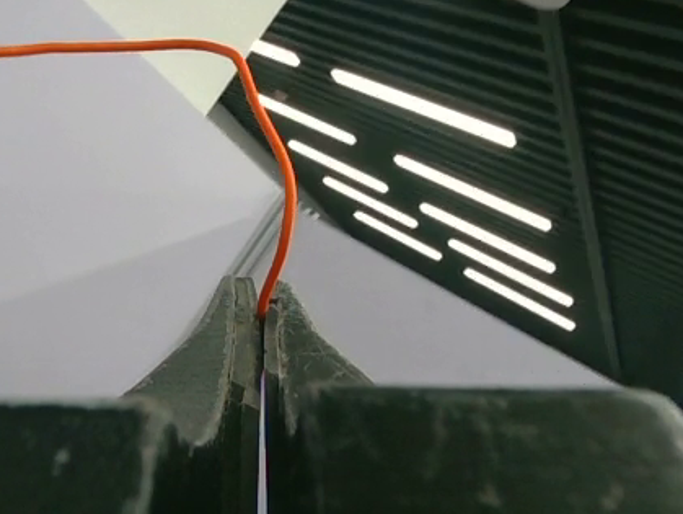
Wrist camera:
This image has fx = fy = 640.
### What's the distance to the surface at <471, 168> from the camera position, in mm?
~2762mm

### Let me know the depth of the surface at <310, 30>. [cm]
~260.6cm

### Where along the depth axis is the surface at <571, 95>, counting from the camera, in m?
~2.079m

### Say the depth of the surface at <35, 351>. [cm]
~85.3cm

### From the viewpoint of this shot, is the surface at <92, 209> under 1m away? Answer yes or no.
yes

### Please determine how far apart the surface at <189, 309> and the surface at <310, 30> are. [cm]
~187.7cm

